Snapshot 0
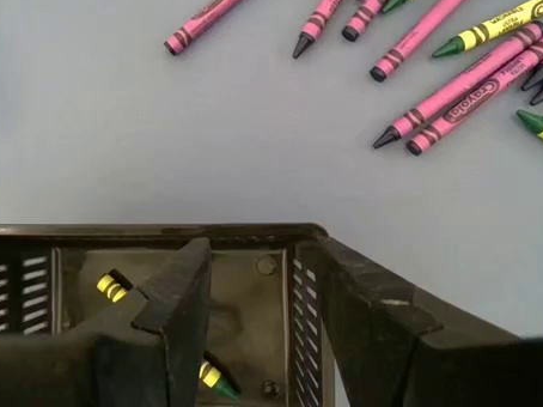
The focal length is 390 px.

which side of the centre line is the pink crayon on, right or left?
Right
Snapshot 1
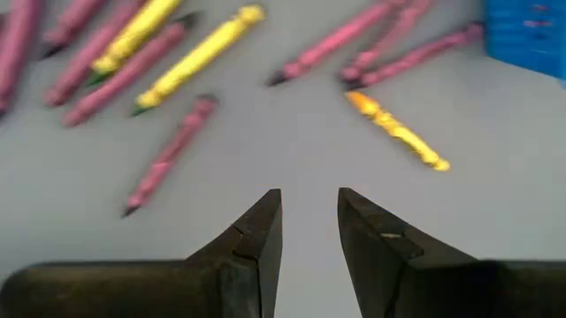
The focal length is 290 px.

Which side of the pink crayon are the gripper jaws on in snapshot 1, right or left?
Right
